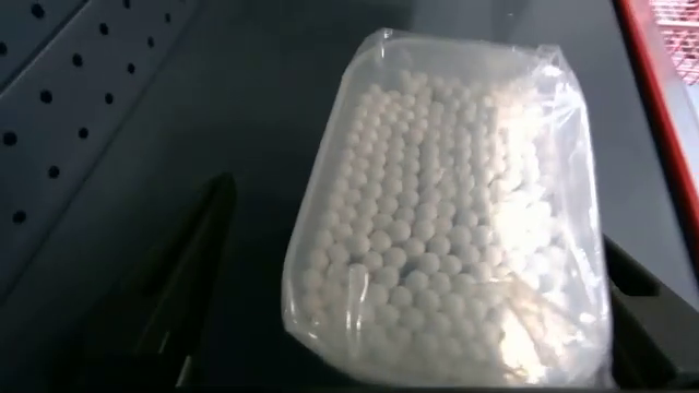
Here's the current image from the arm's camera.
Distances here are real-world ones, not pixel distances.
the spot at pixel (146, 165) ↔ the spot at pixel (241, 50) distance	93 millimetres
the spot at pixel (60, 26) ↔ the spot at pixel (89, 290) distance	119 millimetres
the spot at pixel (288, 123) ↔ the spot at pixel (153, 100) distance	85 millimetres
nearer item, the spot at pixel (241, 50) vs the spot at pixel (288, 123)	the spot at pixel (288, 123)
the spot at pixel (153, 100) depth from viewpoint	210 millimetres
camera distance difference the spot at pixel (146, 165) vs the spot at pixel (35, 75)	39 millimetres
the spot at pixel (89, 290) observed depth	163 millimetres
